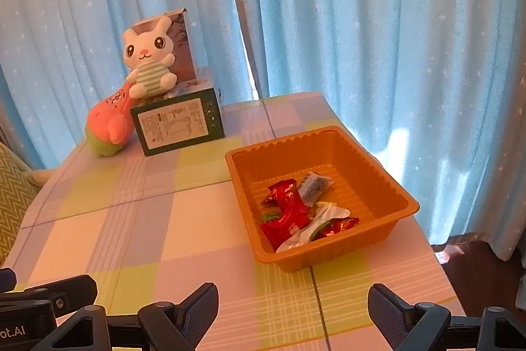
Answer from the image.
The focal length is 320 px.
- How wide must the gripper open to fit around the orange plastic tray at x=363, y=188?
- 212 millimeters
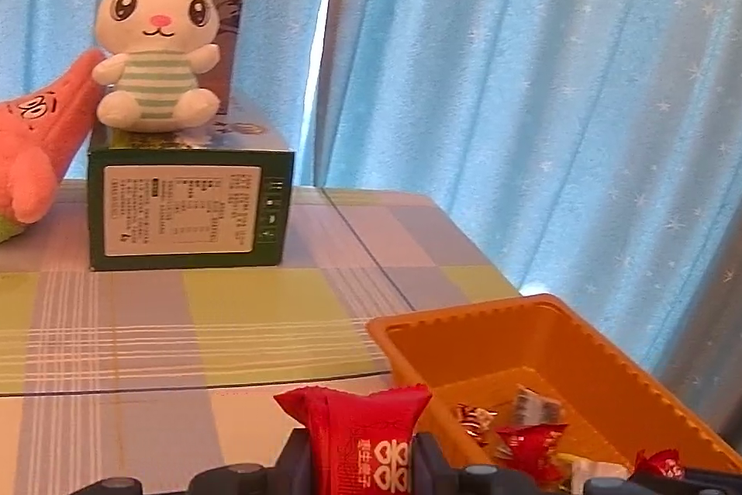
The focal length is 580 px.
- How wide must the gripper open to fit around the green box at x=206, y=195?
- 135 millimeters
